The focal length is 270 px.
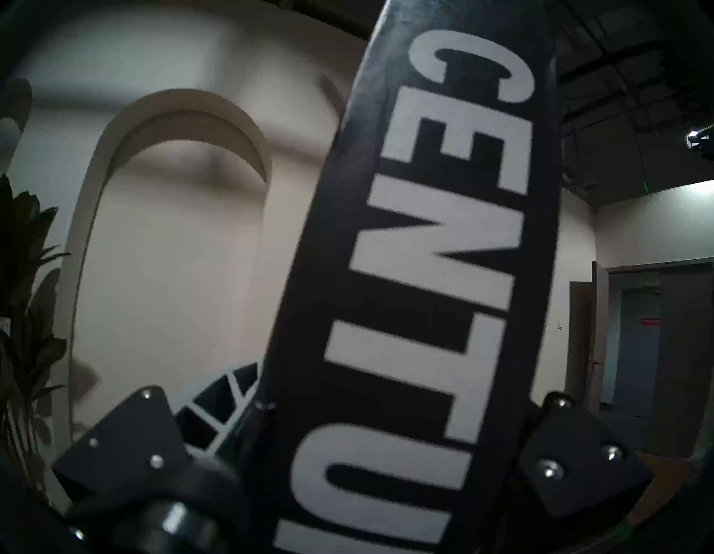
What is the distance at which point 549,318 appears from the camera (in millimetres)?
2486

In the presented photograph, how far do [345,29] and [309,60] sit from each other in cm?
46.5

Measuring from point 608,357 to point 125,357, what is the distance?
624.8cm

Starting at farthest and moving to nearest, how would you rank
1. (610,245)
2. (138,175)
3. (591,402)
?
(610,245) > (591,402) > (138,175)

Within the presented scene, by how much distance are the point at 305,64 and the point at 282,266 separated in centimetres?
115.5

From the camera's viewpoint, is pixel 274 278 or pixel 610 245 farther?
pixel 610 245

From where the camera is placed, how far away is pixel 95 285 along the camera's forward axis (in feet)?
3.47

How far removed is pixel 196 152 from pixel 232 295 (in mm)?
763

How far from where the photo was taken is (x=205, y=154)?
4.290 feet

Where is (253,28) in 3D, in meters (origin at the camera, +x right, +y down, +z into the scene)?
(-0.556, -1.389, 1.257)

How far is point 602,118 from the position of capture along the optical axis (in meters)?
2.50

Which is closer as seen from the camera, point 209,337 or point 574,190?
point 209,337

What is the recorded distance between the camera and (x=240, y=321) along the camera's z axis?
132.2 centimetres

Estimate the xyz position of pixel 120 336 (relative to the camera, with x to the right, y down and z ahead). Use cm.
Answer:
(-106.1, 26.6, 109.4)

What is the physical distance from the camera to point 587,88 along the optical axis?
7.987 feet

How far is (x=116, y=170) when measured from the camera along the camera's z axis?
1118 millimetres

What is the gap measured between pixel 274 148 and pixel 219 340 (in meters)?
0.97

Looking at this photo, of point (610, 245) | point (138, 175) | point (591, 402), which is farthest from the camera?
point (610, 245)

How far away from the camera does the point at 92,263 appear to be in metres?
1.06

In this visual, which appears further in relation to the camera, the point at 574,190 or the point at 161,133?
the point at 574,190

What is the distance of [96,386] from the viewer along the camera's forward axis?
1018 millimetres

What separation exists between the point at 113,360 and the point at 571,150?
458.0cm

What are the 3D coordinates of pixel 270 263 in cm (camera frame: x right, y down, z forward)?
(-37.7, -6.6, 122.2)
